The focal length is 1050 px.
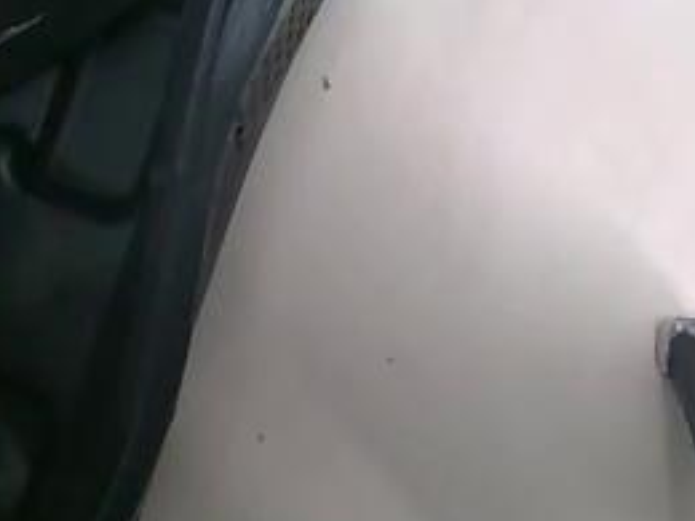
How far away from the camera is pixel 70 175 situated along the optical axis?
91 mm

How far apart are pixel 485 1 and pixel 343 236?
27 millimetres

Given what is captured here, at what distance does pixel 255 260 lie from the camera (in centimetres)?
10.5

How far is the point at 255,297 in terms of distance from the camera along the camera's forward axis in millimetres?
104

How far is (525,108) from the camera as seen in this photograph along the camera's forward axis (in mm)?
105

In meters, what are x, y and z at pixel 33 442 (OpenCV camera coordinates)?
(-0.028, 0.016, 0.091)

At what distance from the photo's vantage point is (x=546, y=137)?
0.346 feet

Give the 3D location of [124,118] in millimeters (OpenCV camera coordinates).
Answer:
(-19, -12, 90)

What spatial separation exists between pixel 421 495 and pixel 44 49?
0.05m

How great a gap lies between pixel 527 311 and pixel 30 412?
4.8cm

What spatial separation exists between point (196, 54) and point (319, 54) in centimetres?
2.6

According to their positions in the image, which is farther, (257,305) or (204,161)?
(257,305)

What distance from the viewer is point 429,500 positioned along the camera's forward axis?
10.4cm

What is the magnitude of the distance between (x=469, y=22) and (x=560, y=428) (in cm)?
4.0

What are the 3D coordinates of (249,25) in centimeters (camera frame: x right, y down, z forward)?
(-0.8, -1.8, 8.1)

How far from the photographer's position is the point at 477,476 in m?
0.10

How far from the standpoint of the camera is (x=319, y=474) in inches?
4.09

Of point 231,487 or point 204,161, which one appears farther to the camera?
point 231,487

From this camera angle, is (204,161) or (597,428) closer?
(204,161)

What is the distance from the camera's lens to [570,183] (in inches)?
4.14

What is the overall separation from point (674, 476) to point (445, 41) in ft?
0.15
